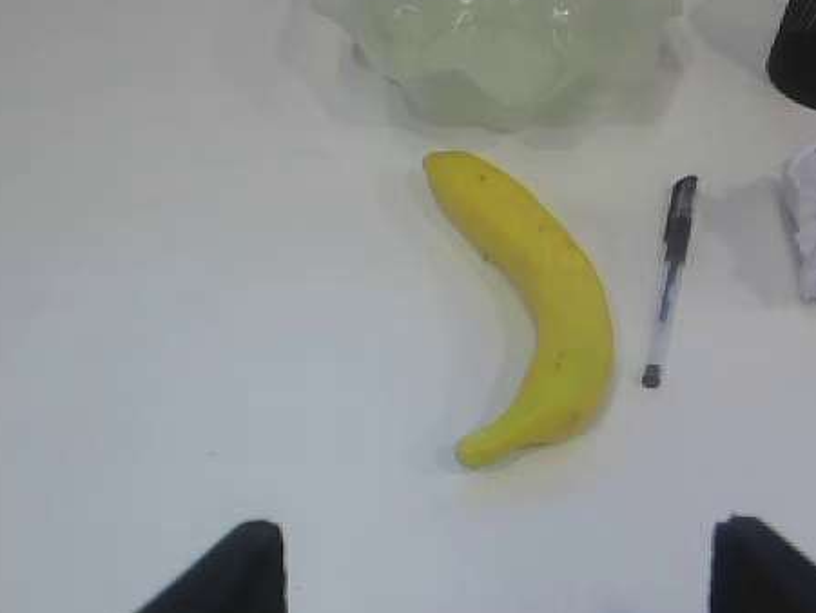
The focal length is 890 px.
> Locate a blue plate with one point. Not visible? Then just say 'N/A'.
N/A
> Point to the yellow banana, then give the depth in inches. Not visible? Then just say 'N/A'.
(539, 305), 16 inches
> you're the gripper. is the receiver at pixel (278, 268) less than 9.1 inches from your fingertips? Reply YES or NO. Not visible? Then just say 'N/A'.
N/A
